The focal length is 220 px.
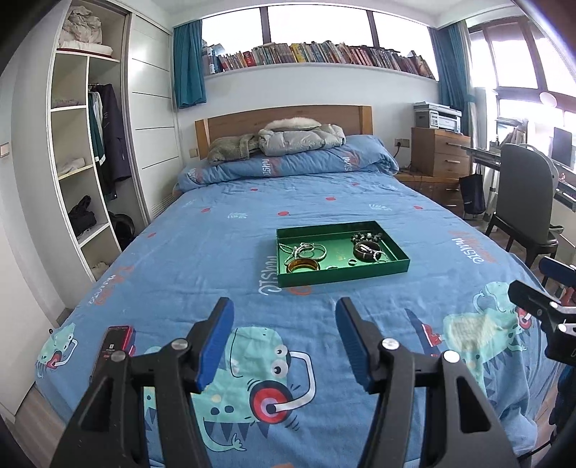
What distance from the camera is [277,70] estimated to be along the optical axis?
1.49 metres

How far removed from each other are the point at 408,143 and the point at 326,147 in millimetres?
1063

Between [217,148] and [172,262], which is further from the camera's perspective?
[217,148]

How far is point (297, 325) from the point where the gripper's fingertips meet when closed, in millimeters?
260

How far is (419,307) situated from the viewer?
0.35 meters

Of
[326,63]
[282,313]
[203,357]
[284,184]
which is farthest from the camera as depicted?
[326,63]

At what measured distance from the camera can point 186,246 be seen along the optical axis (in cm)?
66.3

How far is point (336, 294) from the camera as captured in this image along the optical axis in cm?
42.0

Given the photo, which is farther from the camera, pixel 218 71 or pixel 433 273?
pixel 218 71

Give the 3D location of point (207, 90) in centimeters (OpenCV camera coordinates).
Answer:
(-69.9, -136.7, 156.0)

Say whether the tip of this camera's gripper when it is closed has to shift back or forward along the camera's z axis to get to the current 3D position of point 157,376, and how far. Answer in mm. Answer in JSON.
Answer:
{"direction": "back", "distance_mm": 75}

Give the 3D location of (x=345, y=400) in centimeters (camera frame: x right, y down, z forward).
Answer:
(8.3, 21.7, 23.9)

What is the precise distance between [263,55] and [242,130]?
0.77 metres

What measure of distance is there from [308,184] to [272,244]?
660 millimetres

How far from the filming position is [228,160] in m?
1.38

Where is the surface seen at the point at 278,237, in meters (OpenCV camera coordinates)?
(-0.018, -0.015, 0.633)

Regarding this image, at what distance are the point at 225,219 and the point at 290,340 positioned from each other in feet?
1.96

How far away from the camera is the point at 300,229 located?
62.9cm

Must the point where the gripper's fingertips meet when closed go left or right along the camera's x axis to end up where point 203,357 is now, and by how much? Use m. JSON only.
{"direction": "left", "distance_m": 0.030}

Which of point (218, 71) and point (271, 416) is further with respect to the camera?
point (218, 71)

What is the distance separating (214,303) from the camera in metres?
0.43

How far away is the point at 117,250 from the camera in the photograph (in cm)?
109.9

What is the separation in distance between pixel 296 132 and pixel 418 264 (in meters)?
1.24

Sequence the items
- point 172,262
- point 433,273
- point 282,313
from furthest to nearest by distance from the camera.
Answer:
point 172,262
point 433,273
point 282,313

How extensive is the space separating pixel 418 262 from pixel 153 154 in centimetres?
177.6

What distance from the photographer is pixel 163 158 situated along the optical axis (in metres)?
1.53

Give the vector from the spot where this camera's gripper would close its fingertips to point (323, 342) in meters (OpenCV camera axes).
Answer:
(0.062, 0.128, 0.199)
